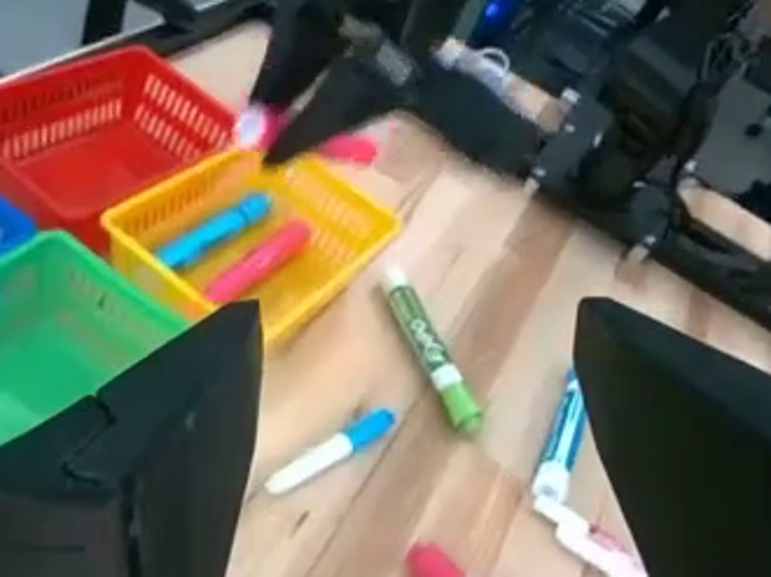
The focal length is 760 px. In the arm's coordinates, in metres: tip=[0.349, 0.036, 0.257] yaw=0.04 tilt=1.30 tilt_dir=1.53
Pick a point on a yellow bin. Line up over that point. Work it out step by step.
Yellow bin: at (304, 255)
Where the gripper would land: below the picture
Offset right in the picture: about 0.028 m
Offset up in the picture: about 0.314 m
Picture right, in the arm's axes = (cos(yaw), sin(yaw)) = (cos(0.04), sin(0.04)) = (0.999, 0.040)
Picture up, in the arm's axes = (-sin(yaw), cos(yaw)) = (-0.040, 0.999)
Move = offset right * picture right + offset up * picture up = 0.028 * (0.999, 0.040) + 0.314 * (-0.040, 0.999) = (0.015, 0.315) m
Goal = tip + move = (0.349, 0.036) + (0.015, 0.315) = (0.364, 0.351) m
Distance to move = sqrt(0.015^2 + 0.315^2) = 0.315 m
Lined up before the move (within 0.02 m)? 0.315 >= 0.02, so no
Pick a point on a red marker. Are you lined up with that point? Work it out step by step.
Red marker: at (260, 262)
Where the gripper would land: below the picture
Offset right in the picture: about -0.002 m
Offset up in the picture: about 0.279 m
Picture right, in the arm's axes = (cos(yaw), sin(yaw)) = (cos(0.04), sin(0.04)) = (0.999, 0.040)
Picture up, in the arm's axes = (-sin(yaw), cos(yaw)) = (-0.040, 0.999)
Move = offset right * picture right + offset up * picture up = -0.002 * (0.999, 0.040) + 0.279 * (-0.040, 0.999) = (-0.013, 0.279) m
Goal = tip + move = (0.349, 0.036) + (-0.013, 0.279) = (0.336, 0.315) m
Distance to move = sqrt((-0.013)^2 + 0.279^2) = 0.279 m
Lined up (within 0.02 m)? 0.279 >= 0.02, so no
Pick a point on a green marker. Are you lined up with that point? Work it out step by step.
Green marker: at (428, 351)
Where the gripper would land: below the picture
Offset right in the picture: about 0.110 m
Offset up in the picture: about 0.247 m
Picture right, in the arm's axes = (cos(yaw), sin(yaw)) = (cos(0.04), sin(0.04)) = (0.999, 0.040)
Picture up, in the arm's axes = (-sin(yaw), cos(yaw)) = (-0.040, 0.999)
Move = offset right * picture right + offset up * picture up = 0.110 * (0.999, 0.040) + 0.247 * (-0.040, 0.999) = (0.100, 0.251) m
Goal = tip + move = (0.349, 0.036) + (0.100, 0.251) = (0.449, 0.287) m
Distance to move = sqrt(0.100^2 + 0.251^2) = 0.270 m
Lined up (within 0.02 m)? 0.270 >= 0.02, so no
